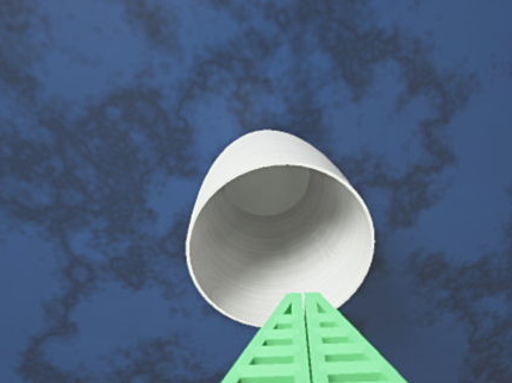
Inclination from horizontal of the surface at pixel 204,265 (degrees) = 89
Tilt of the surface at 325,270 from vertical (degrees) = 2
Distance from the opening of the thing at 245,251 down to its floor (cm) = 9.4
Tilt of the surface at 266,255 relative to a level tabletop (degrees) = 83
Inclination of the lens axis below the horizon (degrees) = 69
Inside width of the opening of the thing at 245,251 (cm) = 7.2
